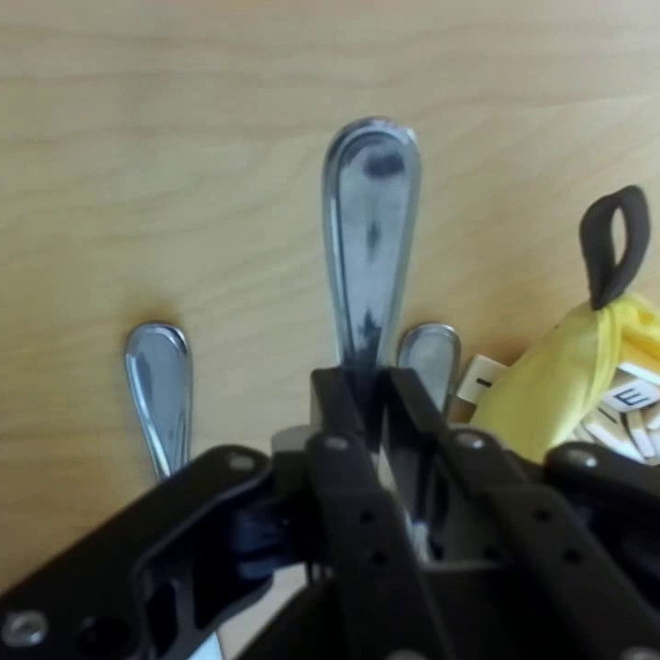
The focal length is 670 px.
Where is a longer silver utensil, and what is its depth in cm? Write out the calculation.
Location: (159, 365)
Edges: (134, 405), (192, 394)
Span in pixels = sqrt((192 - 134)**2 + (405 - 394)**2) = 59 px
Physical span ~ 2.3 cm
Distance = focal length * physical span / span in pixels = 670 * 2.3 / 59 = 26.1 cm
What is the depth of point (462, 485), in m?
0.113
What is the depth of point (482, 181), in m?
0.256
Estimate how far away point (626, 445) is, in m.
0.257
